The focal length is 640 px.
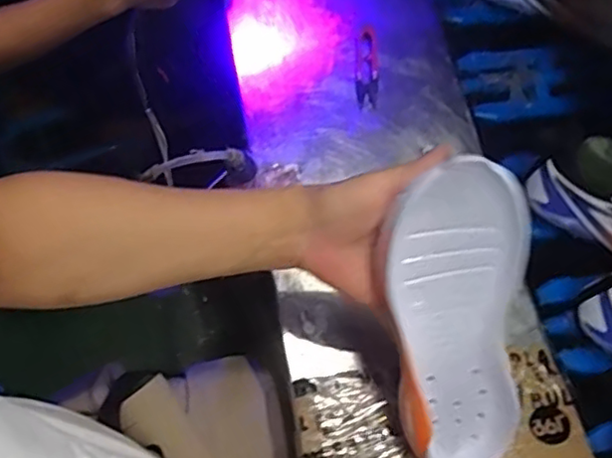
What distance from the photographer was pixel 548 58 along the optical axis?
0.769 metres

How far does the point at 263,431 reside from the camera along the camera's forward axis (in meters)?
0.605

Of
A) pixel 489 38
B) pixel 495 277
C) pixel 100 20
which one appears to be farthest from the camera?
pixel 489 38

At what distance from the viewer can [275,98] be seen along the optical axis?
0.673m

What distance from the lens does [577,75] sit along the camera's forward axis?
30.26 inches

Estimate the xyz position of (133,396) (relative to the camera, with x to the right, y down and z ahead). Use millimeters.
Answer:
(-141, 137, 513)

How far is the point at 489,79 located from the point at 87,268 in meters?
0.521

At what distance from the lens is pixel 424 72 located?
2.284 feet

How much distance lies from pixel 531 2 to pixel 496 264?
16.45 inches

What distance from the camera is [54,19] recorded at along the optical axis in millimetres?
654

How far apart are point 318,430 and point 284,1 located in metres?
0.460

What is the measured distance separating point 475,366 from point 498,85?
0.370m

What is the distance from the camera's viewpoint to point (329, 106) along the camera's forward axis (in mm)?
673

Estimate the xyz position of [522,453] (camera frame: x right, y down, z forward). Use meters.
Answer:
(0.176, 0.185, 0.549)

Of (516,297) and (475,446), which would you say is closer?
(475,446)

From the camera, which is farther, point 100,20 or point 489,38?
point 489,38

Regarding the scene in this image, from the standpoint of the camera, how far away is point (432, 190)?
436 mm

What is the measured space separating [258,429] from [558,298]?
12.47 inches

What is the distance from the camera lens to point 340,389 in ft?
1.827

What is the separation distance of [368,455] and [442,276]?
0.565 ft

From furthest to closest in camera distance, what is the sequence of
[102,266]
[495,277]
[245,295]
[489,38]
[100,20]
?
[245,295]
[489,38]
[100,20]
[495,277]
[102,266]

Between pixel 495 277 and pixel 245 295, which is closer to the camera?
pixel 495 277

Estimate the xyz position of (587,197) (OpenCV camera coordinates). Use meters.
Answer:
(0.260, -0.030, 0.625)
